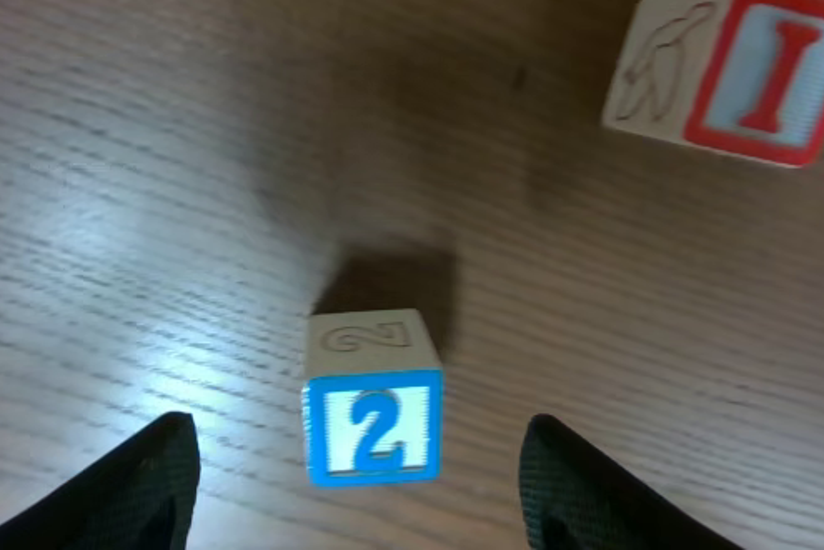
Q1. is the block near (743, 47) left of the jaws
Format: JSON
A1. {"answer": false}

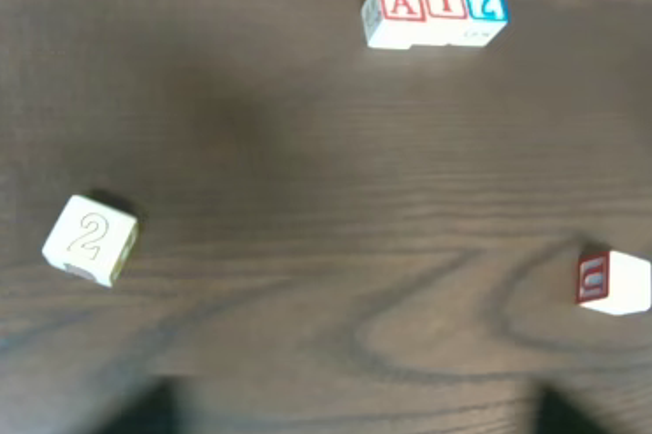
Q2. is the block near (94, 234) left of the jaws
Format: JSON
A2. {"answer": true}

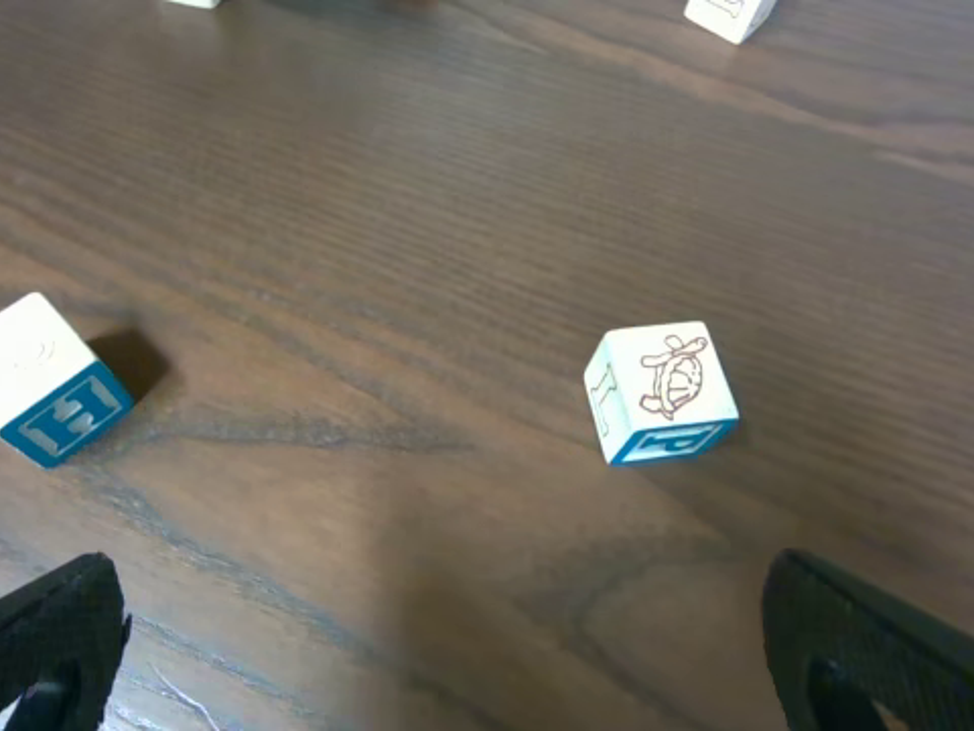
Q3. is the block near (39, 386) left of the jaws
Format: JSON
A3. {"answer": true}

